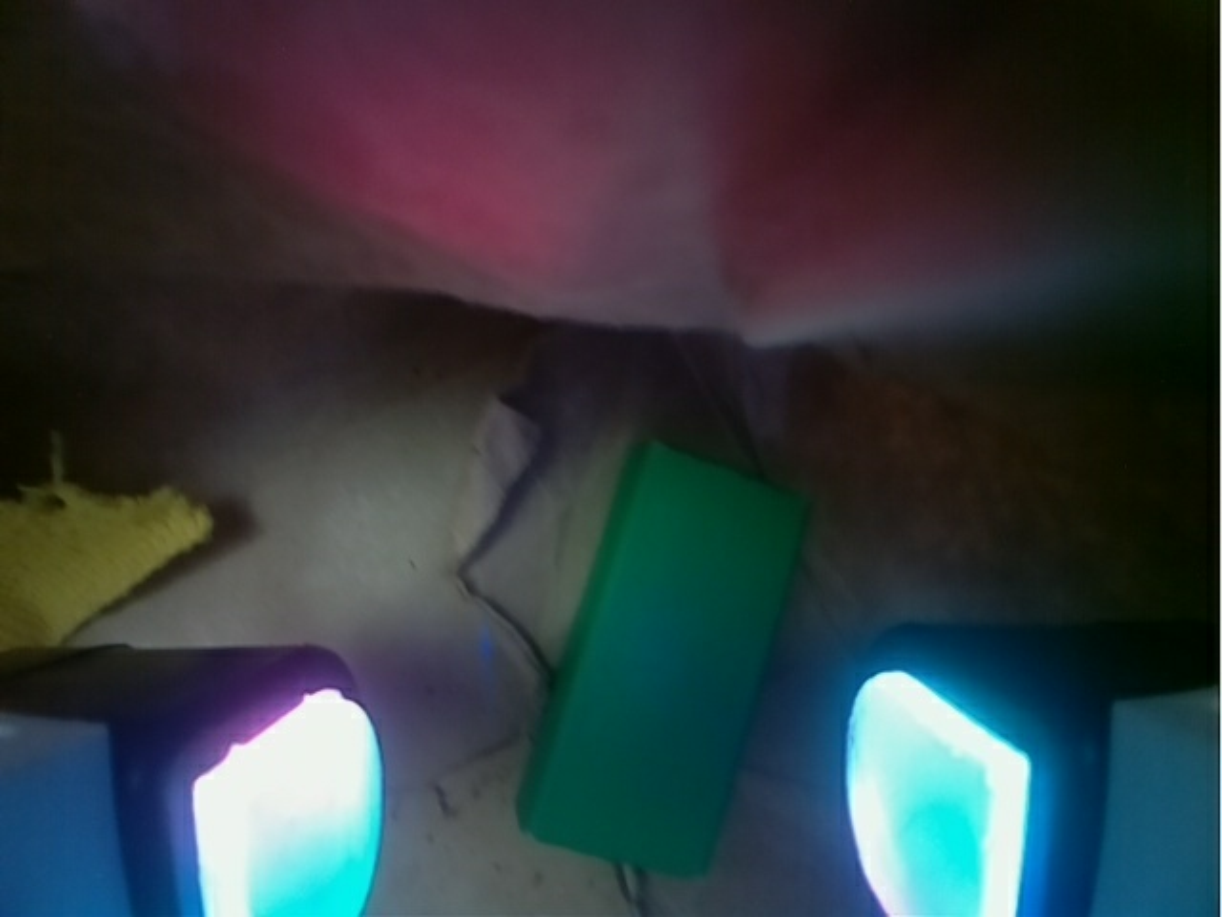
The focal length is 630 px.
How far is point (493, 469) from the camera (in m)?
0.110
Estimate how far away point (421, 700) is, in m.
0.107
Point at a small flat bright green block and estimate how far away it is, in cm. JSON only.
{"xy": [667, 660], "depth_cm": 9.7}
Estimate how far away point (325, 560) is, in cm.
10.8
